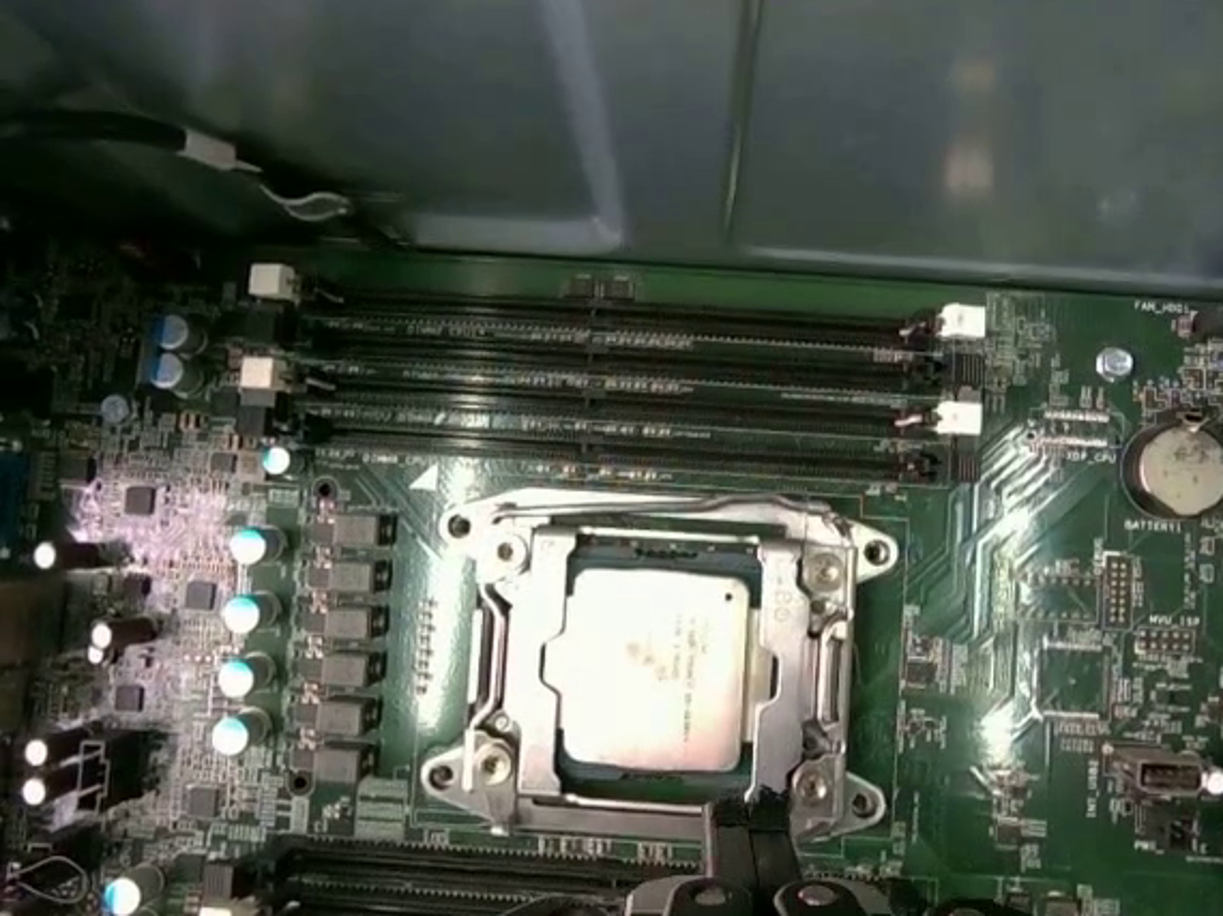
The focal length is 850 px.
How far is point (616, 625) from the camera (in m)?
0.184
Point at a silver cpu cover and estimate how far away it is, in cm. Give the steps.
Location: (649, 666)
Edge pixels: (475, 656), (848, 673)
Size in pixels = sqrt((848 - 475)^2 + (673 - 656)^2) = 373 px
Real size: about 8.2 cm
Depth = focal length * real size / size in pixels = 850 * 8.2 / 373 = 18.7 cm
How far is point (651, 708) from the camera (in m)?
0.182
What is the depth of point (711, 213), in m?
0.168
